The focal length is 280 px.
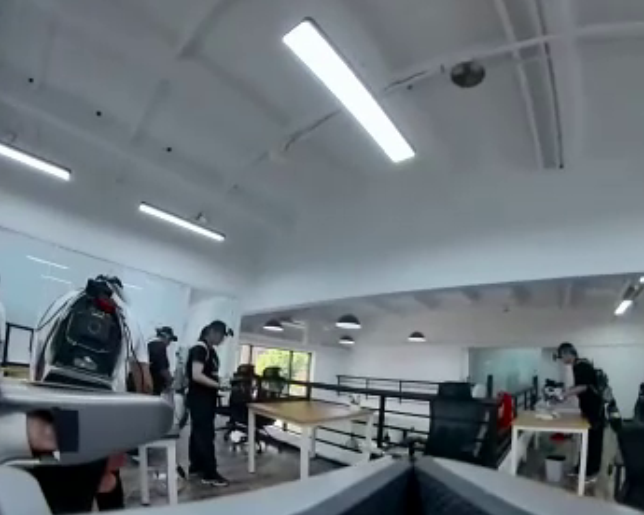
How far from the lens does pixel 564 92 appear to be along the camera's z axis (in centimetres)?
167.1

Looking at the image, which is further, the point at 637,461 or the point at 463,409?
the point at 463,409

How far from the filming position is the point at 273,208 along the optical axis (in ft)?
16.53

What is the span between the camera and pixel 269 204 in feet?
15.95

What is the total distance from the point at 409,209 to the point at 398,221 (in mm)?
202

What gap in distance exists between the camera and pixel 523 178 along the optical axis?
2563 mm

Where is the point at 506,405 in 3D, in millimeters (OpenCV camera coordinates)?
(1890, 1555, 2237)

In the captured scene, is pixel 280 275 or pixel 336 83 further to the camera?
pixel 280 275

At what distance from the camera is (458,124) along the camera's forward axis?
2.60m

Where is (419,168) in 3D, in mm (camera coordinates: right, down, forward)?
(1143, -1147, 3391)

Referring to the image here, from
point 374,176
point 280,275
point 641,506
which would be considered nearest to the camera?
point 641,506

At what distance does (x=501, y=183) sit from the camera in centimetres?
273.0

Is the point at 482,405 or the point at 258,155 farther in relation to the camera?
the point at 258,155

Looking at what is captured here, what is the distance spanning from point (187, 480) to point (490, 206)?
4275mm

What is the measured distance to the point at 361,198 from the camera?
419.6 cm

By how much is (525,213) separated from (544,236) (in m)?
0.33

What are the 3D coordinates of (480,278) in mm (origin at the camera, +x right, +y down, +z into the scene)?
(1560, 170, 2501)

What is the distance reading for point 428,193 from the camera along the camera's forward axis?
133.30 inches

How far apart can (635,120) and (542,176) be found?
44.88 inches

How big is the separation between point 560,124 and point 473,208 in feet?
4.17

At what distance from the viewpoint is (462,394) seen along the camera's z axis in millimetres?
2037

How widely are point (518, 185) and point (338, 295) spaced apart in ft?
8.56

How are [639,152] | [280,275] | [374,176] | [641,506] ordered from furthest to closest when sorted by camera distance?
[280,275] > [374,176] > [639,152] > [641,506]
